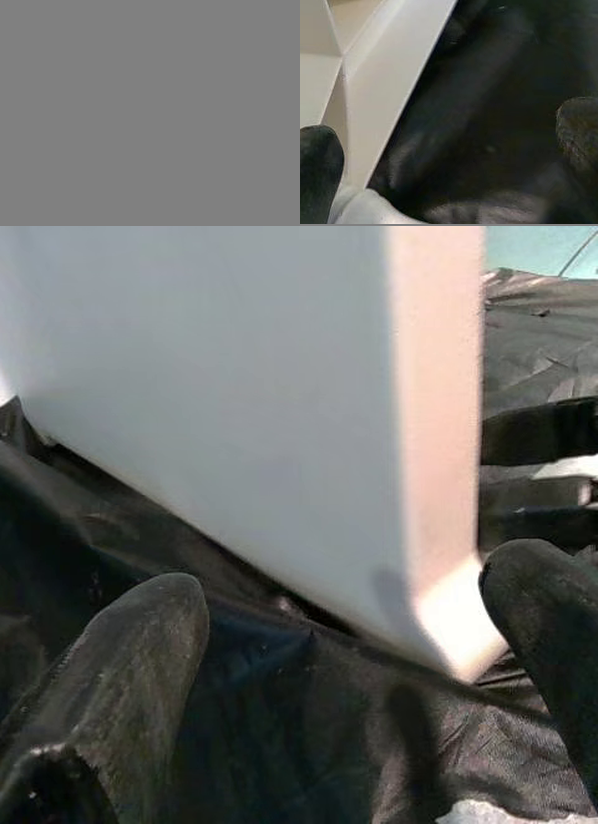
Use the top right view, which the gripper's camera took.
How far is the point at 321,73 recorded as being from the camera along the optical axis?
0.11m

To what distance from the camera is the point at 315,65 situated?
11.4 cm

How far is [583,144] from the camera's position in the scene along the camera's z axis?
9.4 centimetres

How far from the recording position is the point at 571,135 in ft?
0.33

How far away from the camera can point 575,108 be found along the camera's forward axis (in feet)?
0.33

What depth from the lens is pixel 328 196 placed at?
3.55 inches

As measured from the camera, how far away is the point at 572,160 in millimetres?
101
